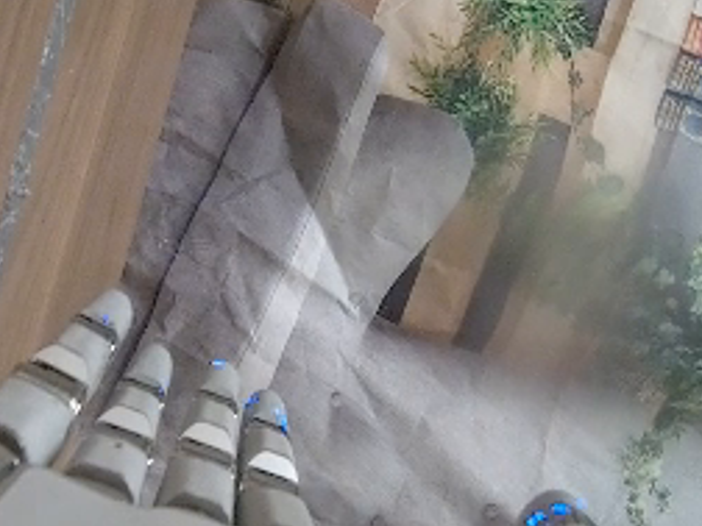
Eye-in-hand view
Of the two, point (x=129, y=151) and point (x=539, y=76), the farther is point (x=539, y=76).
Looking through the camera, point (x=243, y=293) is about 52.8 cm away.
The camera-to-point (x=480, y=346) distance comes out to 57.7 cm.
